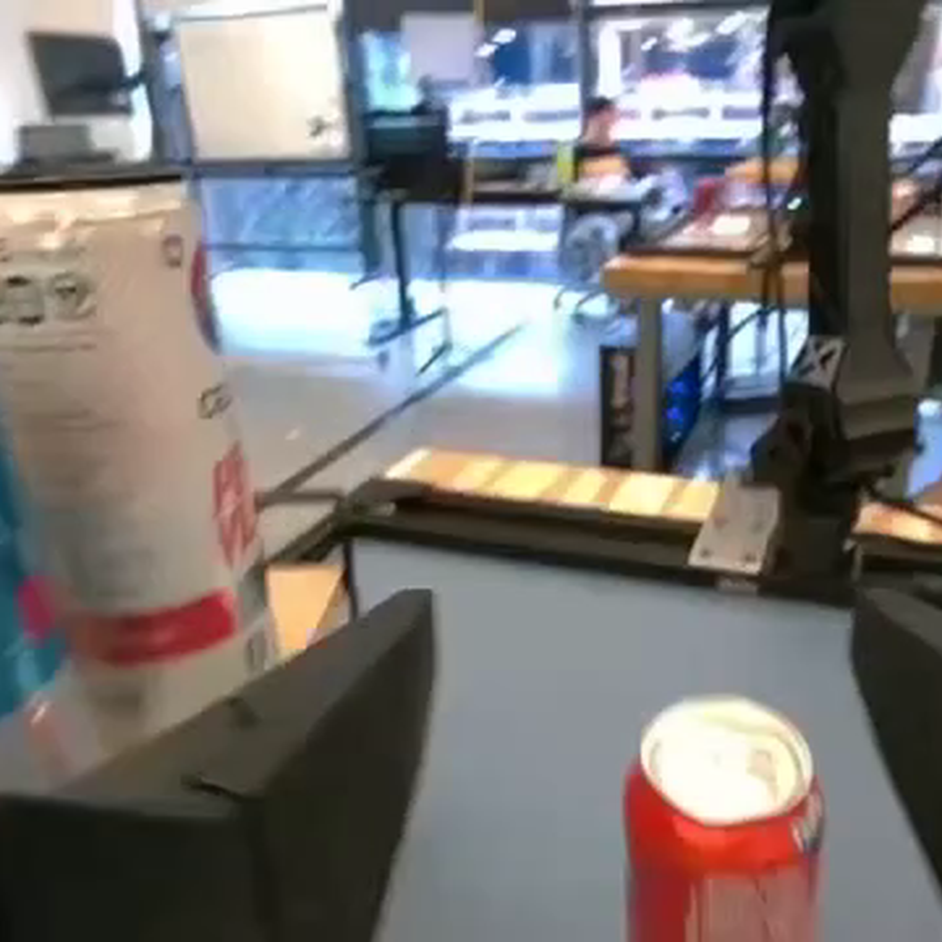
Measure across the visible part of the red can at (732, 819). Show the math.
Real span ≈ 6.1 cm
Edges: (626, 819), (822, 819)
Span in the image = 822 - 626 = 196 px
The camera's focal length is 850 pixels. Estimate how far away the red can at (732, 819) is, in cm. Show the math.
Depth = focal length × real span / span in the image = 850 × 6.1 / 196 = 26.5 cm
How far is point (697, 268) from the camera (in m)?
1.871
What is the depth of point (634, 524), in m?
0.667
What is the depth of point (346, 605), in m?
0.346
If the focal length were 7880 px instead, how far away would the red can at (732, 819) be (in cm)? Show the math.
Depth = focal length × real span / span in the image = 7880 × 6.1 / 196 = 245.2 cm
